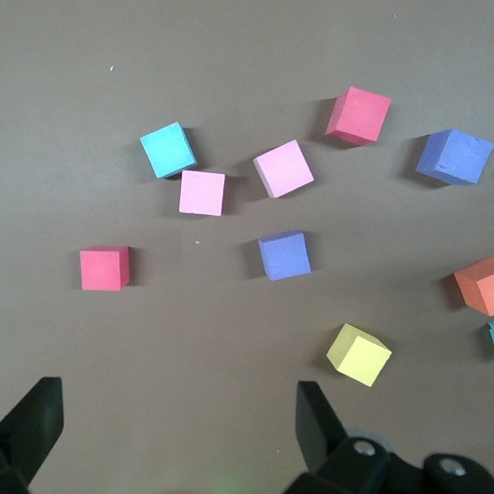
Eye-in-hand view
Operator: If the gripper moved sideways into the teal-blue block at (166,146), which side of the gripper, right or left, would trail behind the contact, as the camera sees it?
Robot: right
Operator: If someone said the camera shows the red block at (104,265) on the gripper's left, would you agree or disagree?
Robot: agree
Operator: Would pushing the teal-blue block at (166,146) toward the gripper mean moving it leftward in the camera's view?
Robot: no
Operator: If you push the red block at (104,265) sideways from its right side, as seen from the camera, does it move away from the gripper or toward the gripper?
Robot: away from the gripper
